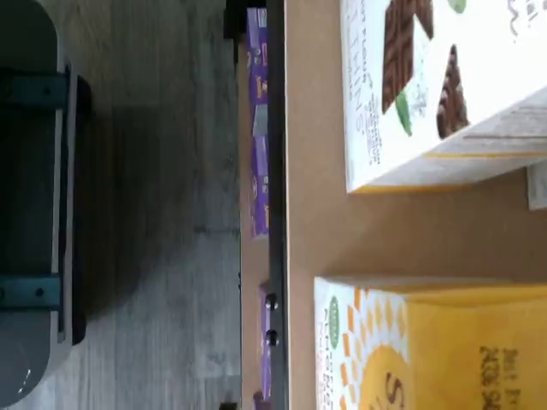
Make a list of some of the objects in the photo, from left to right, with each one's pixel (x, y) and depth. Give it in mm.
purple box: [256, 26]; 729 mm
purple box: [265, 313]; 708 mm
yellow and white box: [433, 346]; 116 mm
yellow and white box: [443, 94]; 140 mm

